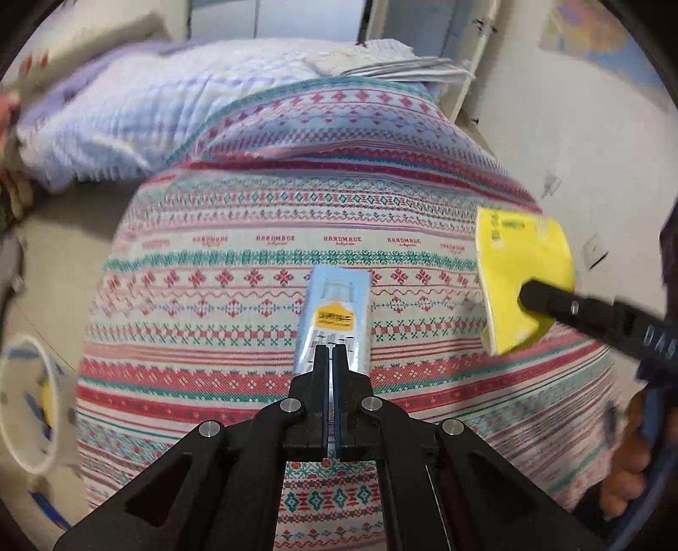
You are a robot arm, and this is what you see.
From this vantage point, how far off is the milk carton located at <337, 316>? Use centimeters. Somewhere near 15 cm.
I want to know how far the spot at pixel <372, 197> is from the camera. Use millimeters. The depth is 341 mm.
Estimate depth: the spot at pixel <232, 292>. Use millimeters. 241 mm, roughly.
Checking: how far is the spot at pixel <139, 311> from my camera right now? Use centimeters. The camera is 21 cm from the spot at pixel <139, 311>.
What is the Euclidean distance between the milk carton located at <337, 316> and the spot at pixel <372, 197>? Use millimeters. ~240 mm
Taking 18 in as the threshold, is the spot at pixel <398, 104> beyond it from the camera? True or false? False.
